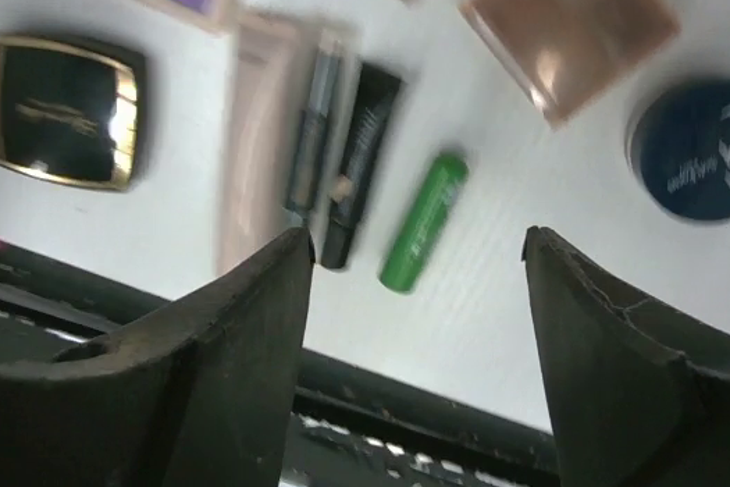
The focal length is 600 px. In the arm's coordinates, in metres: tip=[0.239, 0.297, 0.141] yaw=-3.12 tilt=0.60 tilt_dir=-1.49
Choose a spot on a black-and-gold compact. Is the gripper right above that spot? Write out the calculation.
Black-and-gold compact: at (68, 98)
Spot straight below the gripper: (433, 126)
Offset right in the image ≈ -0.158 m
Offset up in the image ≈ 0.015 m
Image right, in the arm's axes = (cos(yaw), sin(yaw)) = (cos(-3.12), sin(-3.12)) = (-1.000, -0.022)
Image up, in the arm's axes = (-sin(yaw), cos(yaw)) = (0.022, -1.000)
Move = offset right × image right + offset up × image up = -0.158 × (-1.000, -0.022) + 0.015 × (0.022, -1.000) = (0.158, -0.012) m
Goal = tip + move = (0.239, 0.297) + (0.158, -0.012) = (0.397, 0.285) m
Distance to move = √(0.158² + (-0.012)²) = 0.158 m
Lined up (within 0.02 m)? 0.158 ≥ 0.02, so no
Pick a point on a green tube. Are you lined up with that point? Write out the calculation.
Green tube: at (445, 178)
Spot straight below the gripper: (433, 126)
Offset right in the image ≈ 0.007 m
Offset up in the image ≈ -0.020 m
Image right, in the arm's axes = (cos(yaw), sin(yaw)) = (cos(-3.12), sin(-3.12)) = (-1.000, -0.022)
Image up, in the arm's axes = (-sin(yaw), cos(yaw)) = (0.022, -1.000)
Move = offset right × image right + offset up × image up = 0.007 × (-1.000, -0.022) + (-0.020) × (0.022, -1.000) = (-0.007, 0.020) m
Goal = tip + move = (0.239, 0.297) + (-0.007, 0.020) = (0.232, 0.317) m
Distance to move = √((-0.007)² + 0.020²) = 0.021 m
Lined up (within 0.02 m)? 0.021 ≥ 0.02, so no
